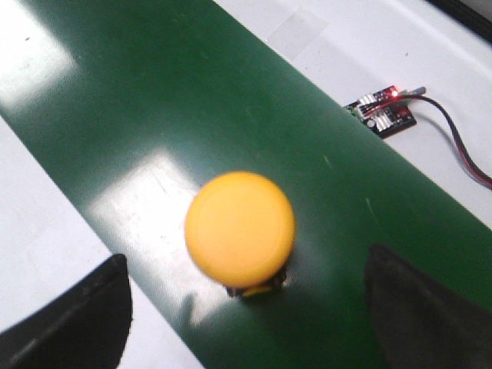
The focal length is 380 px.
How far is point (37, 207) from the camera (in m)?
0.290
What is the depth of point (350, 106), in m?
0.282
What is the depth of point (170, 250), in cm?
20.1
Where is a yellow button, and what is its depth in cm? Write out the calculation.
Pixel: (240, 224)
Opposite edges: (200, 269), (280, 189)
Apparent size = sqrt((280 - 200)**2 + (269 - 189)**2) = 113 px
Actual size ~ 4.2 cm
Depth = focal length * actual size / apparent size = 380 * 4.2 / 113 = 14.1 cm
